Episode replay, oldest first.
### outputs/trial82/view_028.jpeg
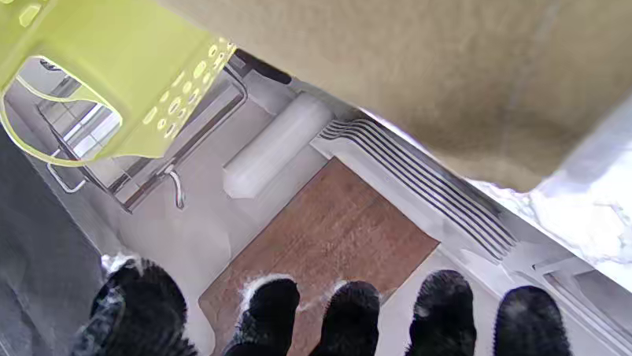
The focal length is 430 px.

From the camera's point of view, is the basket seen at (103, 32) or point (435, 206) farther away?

Point (435, 206), by depth.

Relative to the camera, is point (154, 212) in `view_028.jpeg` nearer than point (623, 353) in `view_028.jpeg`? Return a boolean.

False

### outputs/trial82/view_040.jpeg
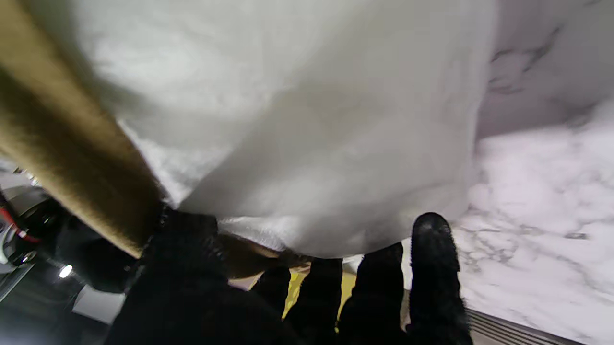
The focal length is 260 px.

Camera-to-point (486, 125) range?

About 143 mm from the camera.

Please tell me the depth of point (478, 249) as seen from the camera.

258 mm or so.

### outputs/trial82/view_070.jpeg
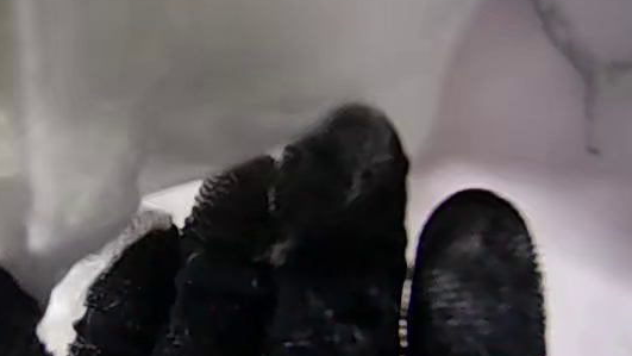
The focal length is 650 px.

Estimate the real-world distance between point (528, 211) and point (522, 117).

They're about 24 mm apart.

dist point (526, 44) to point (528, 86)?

Around 9 mm.

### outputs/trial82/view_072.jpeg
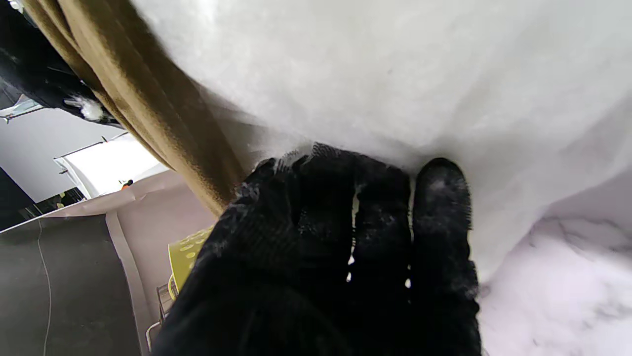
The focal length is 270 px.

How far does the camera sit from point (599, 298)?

It's roughly 125 mm from the lens.

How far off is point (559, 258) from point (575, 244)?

12 mm

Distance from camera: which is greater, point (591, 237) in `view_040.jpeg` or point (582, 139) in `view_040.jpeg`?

Farther: point (591, 237) in `view_040.jpeg`

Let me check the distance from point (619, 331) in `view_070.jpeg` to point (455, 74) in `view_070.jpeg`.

roughly 70 mm

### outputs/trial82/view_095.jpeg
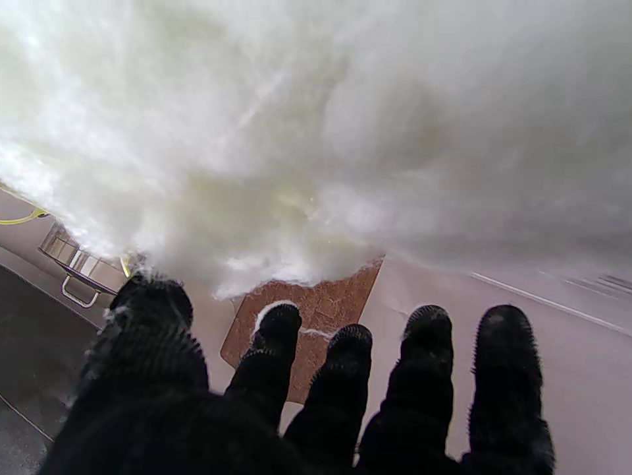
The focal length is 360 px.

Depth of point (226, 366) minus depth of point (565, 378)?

81 mm more distance.

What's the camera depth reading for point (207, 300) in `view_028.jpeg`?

Approximately 486 mm.

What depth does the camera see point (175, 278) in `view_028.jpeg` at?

Estimated at 503 mm.

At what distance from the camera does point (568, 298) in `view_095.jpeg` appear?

420 mm.

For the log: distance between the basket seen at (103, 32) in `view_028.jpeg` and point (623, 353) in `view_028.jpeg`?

Roughly 512 mm.

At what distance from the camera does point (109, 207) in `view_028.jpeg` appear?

I'd say 559 mm.

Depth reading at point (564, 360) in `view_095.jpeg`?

Close to 410 mm.

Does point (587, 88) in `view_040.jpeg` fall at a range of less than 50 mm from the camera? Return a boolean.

False

